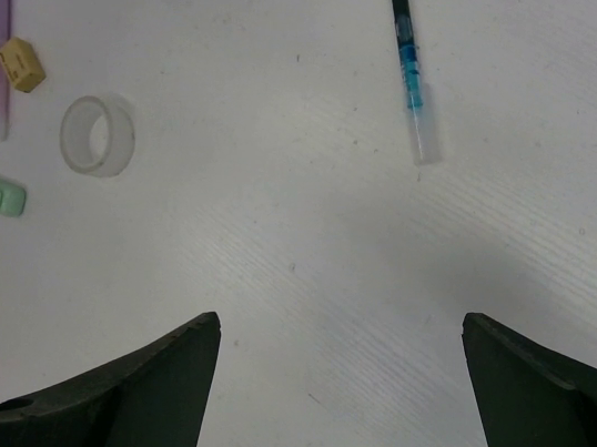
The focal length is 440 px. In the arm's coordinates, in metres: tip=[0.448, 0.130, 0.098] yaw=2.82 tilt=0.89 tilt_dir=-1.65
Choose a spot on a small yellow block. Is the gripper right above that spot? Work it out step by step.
Small yellow block: pixel (20, 62)
Spot straight below the gripper: (395, 297)
Offset right in the image ~ -0.274 m
Offset up in the image ~ 0.170 m
Image right, in the arm's axes = (cos(yaw), sin(yaw)) = (cos(2.82), sin(2.82)) = (-0.949, 0.316)
Image up, in the arm's axes = (-sin(yaw), cos(yaw)) = (-0.316, -0.949)
Move = offset right * image right + offset up * image up = -0.274 * (-0.949, 0.316) + 0.170 * (-0.316, -0.949) = (0.206, -0.248) m
Goal = tip + move = (0.448, 0.130) + (0.206, -0.248) = (0.654, -0.118) m
Distance to move = sqrt(0.206**2 + (-0.248)**2) = 0.322 m
Lined up (within 0.02 m)? 0.322 >= 0.02, so no
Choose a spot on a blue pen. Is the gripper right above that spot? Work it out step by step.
Blue pen: pixel (411, 77)
Spot straight below the gripper: (395, 297)
Offset right in the image ~ 0.012 m
Offset up in the image ~ 0.123 m
Image right, in the arm's axes = (cos(yaw), sin(yaw)) = (cos(2.82), sin(2.82)) = (-0.949, 0.316)
Image up, in the arm's axes = (-sin(yaw), cos(yaw)) = (-0.316, -0.949)
Move = offset right * image right + offset up * image up = 0.012 * (-0.949, 0.316) + 0.123 * (-0.316, -0.949) = (-0.050, -0.113) m
Goal = tip + move = (0.448, 0.130) + (-0.050, -0.113) = (0.398, 0.017) m
Distance to move = sqrt((-0.050)**2 + (-0.113)**2) = 0.124 m
Lined up (within 0.02 m)? 0.124 >= 0.02, so no
